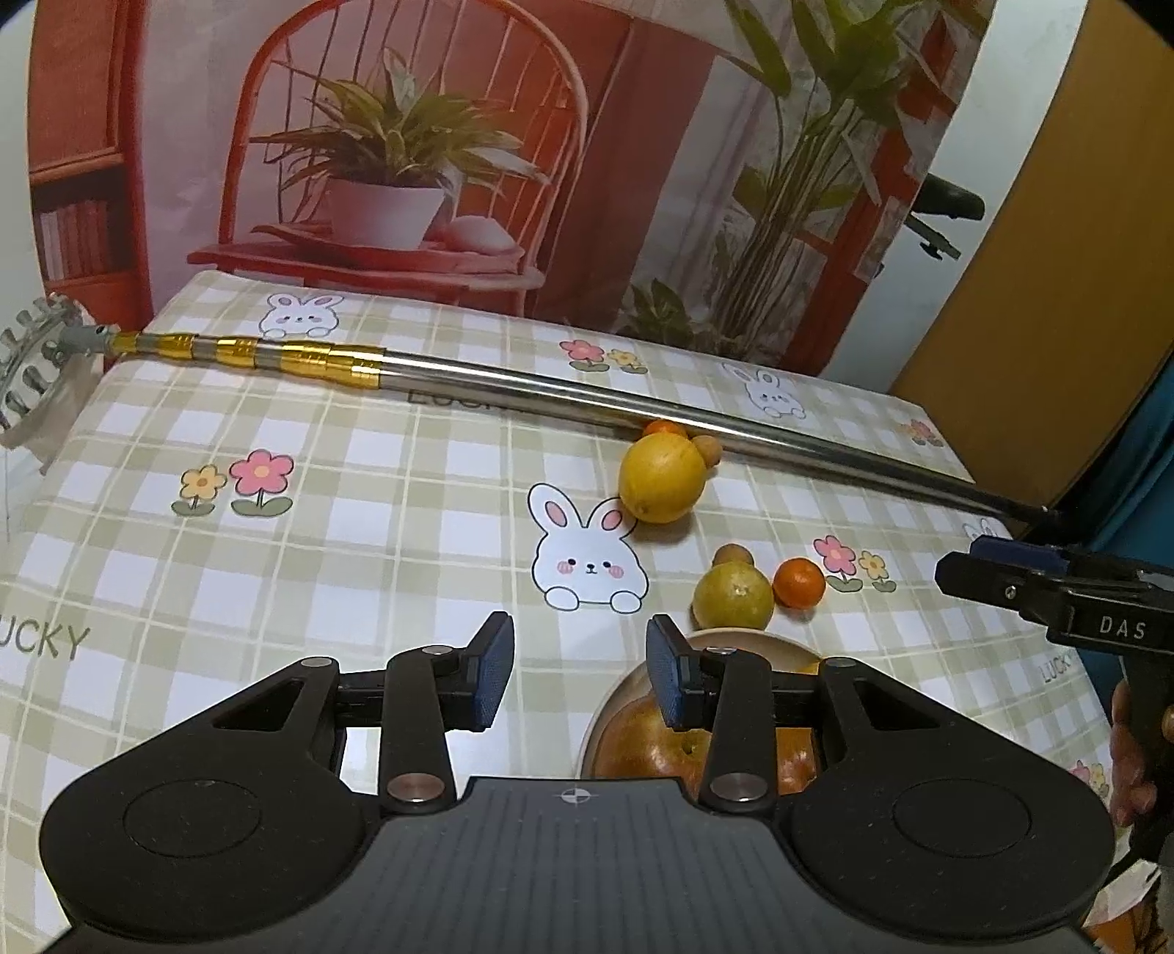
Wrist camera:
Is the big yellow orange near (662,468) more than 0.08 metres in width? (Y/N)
N.
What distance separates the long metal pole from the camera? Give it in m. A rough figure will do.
0.36 metres.
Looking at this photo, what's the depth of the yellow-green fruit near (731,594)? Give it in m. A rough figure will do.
0.29 metres.
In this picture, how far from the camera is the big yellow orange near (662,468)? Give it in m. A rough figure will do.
0.33 metres.
